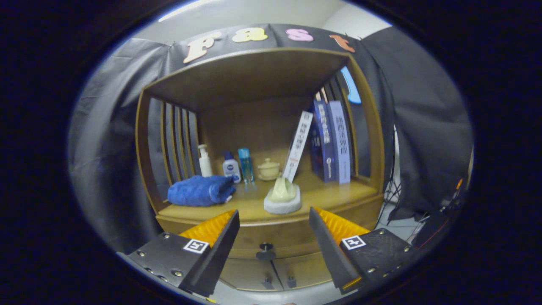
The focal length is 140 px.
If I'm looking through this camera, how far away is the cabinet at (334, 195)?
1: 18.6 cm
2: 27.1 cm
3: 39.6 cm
2

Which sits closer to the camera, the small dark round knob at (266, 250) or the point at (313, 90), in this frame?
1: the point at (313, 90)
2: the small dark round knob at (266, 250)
2

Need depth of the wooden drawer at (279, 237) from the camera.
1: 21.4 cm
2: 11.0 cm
1

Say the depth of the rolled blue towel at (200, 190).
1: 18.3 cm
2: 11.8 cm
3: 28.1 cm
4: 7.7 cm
3

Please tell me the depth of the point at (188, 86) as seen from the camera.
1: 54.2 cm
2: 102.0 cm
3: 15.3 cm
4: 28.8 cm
4

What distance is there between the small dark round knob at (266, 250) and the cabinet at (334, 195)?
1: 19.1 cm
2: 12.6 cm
1

